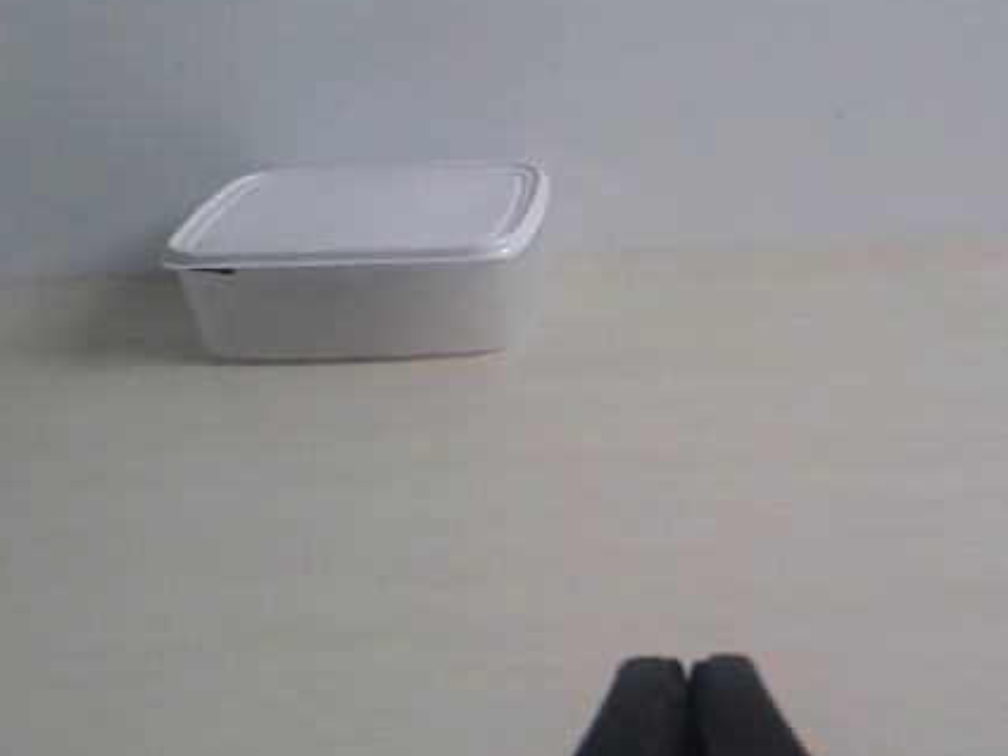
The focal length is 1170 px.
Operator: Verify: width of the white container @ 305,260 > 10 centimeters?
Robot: yes
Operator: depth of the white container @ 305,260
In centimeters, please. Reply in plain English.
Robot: Estimated at 59.6 centimeters.
